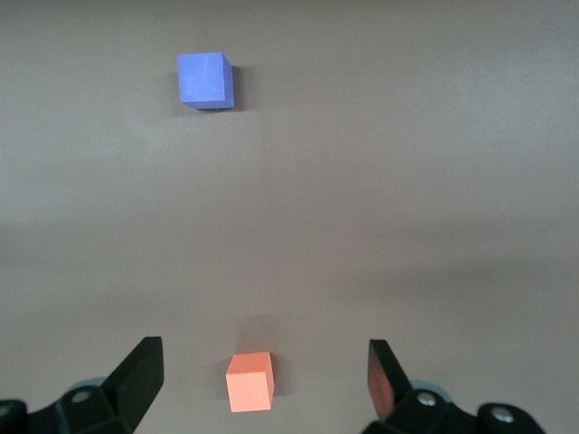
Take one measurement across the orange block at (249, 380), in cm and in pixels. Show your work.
Real size: about 8.2 cm
Opposite edges: (247, 354), (252, 410)
Size in pixels = sqrt((252 - 247)^2 + (410 - 354)^2) = 56 px
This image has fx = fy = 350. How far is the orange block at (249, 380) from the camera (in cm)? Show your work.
Depth = focal length * real size / size in pixels = 350 * 8.2 / 56 = 51.2 cm
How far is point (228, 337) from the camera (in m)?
0.569
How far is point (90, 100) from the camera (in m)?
0.516
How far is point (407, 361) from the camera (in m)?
0.565
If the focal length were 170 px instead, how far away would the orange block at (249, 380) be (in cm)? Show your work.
Depth = focal length * real size / size in pixels = 170 * 8.2 / 56 = 24.9 cm
